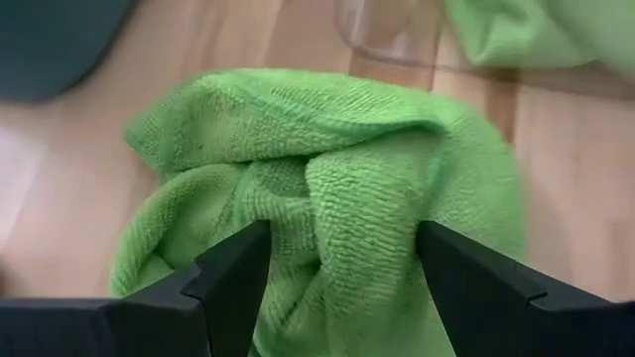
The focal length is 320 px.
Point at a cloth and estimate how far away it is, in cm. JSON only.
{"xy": [342, 157], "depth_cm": 11.2}
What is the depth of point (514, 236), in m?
0.124
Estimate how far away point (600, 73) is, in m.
0.169
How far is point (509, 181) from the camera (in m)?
0.126
